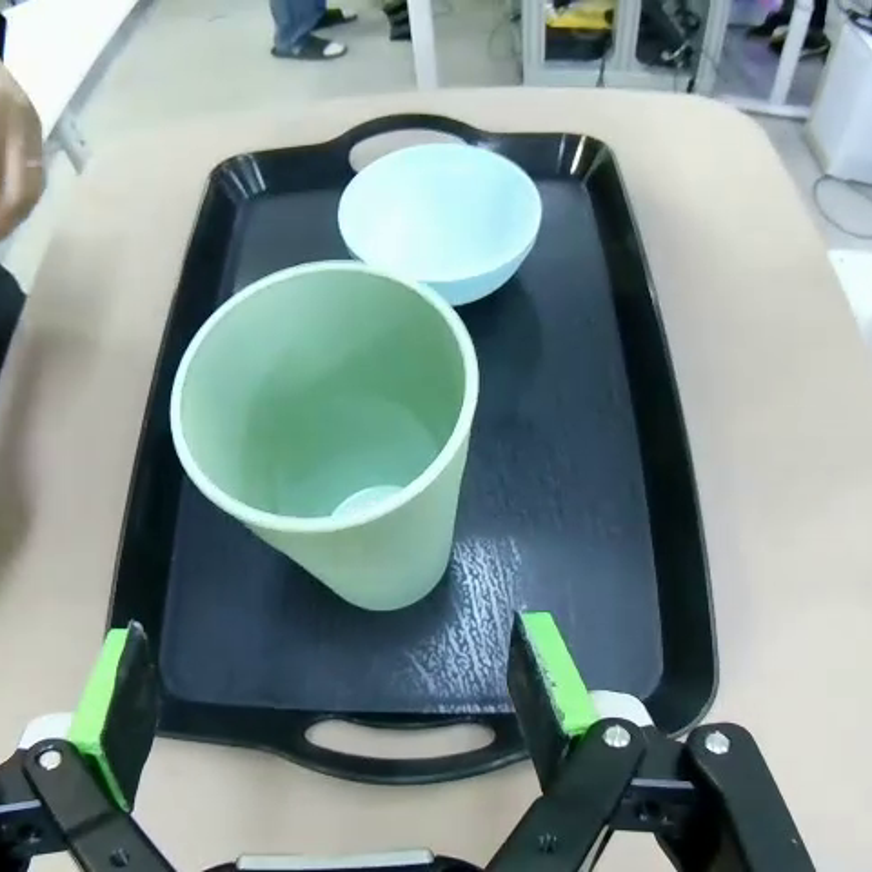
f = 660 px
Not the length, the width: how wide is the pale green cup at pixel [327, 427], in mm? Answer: Around 85 mm.
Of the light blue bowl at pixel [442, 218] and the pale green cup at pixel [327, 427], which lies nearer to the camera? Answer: The pale green cup.
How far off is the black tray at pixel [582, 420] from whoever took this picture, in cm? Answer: Around 34.6 cm.
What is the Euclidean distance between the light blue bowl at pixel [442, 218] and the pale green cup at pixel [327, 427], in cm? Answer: Around 17.5 cm.
